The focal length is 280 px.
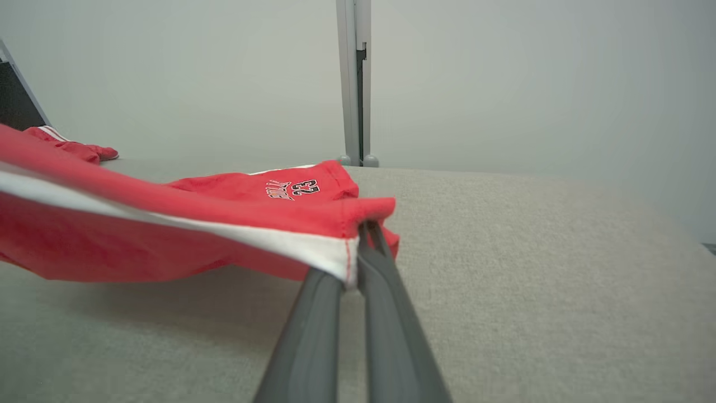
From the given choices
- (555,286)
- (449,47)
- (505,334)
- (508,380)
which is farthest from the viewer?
(449,47)

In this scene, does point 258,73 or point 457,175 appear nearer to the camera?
point 457,175

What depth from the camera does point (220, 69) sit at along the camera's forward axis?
0.642 m

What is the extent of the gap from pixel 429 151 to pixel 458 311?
0.517m

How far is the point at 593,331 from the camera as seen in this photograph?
0.186 meters

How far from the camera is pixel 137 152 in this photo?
32.52 inches

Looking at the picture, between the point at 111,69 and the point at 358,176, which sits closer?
the point at 358,176

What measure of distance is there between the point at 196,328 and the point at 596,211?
0.412m

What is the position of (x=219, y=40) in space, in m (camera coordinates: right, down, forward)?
(-0.308, -0.354, 0.605)

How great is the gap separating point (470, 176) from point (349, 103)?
363 millimetres

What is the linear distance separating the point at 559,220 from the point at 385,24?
47.1 cm

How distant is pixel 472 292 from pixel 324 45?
21.94 inches

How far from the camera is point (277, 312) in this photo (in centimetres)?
20.6

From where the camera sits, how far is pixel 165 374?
0.172 metres

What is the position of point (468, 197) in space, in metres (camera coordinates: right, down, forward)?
(0.134, -0.001, 0.331)

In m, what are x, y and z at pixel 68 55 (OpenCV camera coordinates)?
(-0.772, -0.383, 0.688)

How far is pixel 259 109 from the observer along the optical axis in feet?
2.237

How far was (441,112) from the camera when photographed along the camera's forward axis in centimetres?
61.3

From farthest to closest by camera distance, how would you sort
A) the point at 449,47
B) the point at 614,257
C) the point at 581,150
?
1. the point at 581,150
2. the point at 449,47
3. the point at 614,257

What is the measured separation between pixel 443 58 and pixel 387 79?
4.71 inches

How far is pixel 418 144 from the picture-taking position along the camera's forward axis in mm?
666

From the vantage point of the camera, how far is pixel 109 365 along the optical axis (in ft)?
0.582

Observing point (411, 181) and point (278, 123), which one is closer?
point (411, 181)
